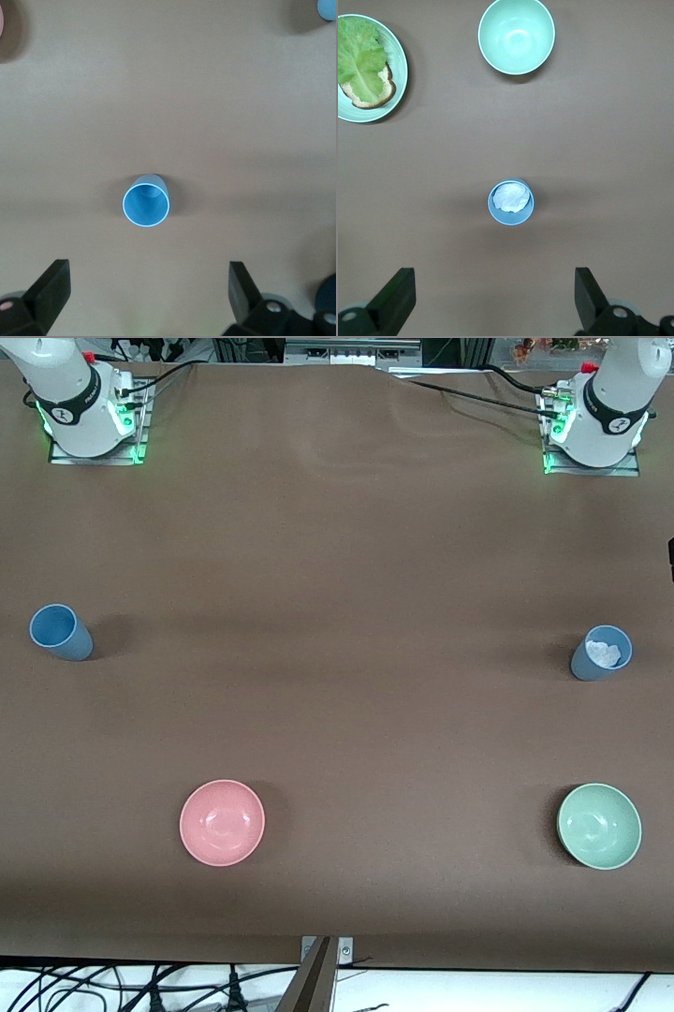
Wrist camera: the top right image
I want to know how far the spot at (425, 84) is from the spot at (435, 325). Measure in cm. roughly 53.0 cm
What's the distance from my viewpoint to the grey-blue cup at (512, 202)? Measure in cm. roughly 52.8 cm
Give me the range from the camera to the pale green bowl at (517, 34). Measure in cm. roughly 51.8 cm
